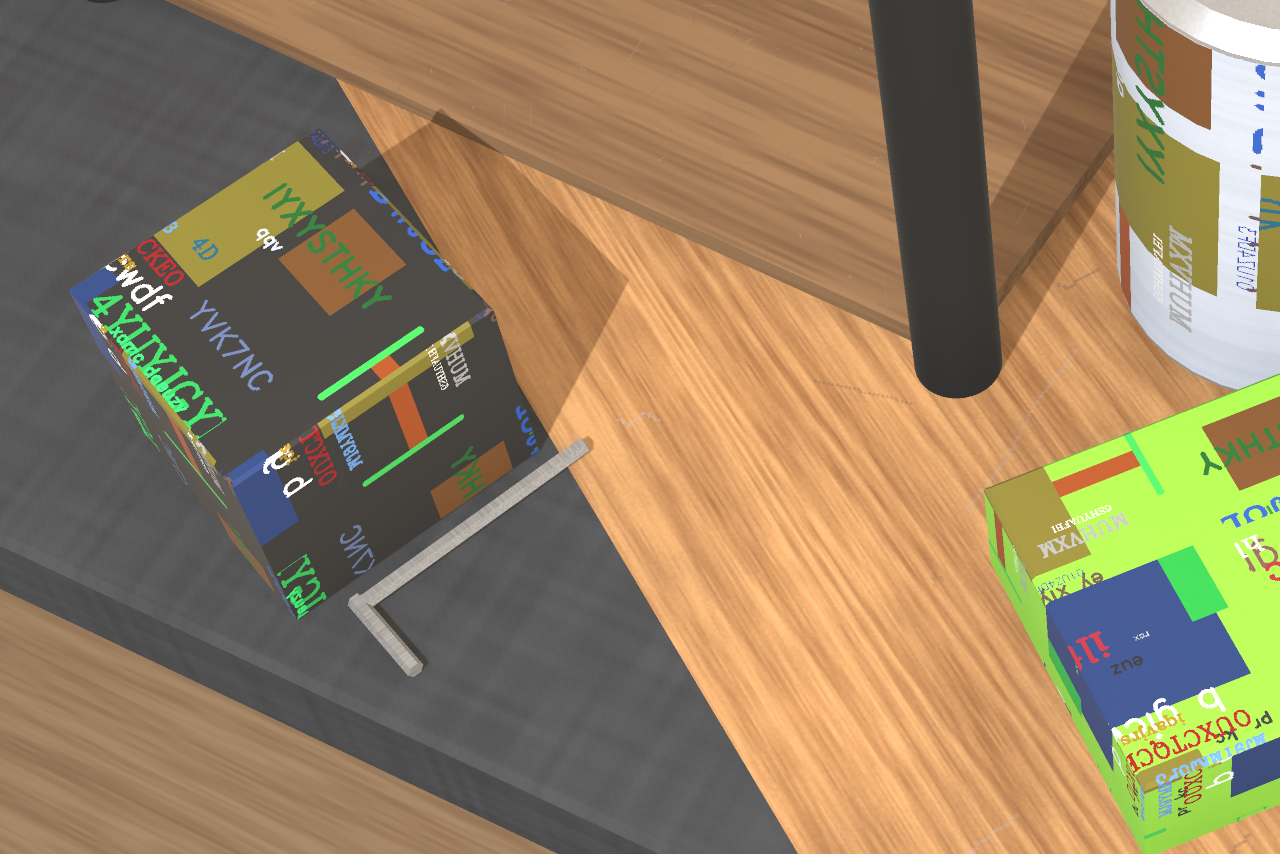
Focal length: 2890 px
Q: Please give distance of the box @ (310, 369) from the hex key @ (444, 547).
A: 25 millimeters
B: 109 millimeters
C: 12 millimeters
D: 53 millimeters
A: D
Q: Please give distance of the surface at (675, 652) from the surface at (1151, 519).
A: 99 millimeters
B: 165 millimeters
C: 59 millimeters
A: A
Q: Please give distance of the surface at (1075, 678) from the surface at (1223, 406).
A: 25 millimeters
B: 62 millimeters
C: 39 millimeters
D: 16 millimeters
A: B
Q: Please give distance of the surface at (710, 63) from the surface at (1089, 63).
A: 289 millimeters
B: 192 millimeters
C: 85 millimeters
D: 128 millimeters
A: C
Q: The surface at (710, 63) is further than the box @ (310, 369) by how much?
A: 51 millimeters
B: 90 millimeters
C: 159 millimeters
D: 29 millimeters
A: B
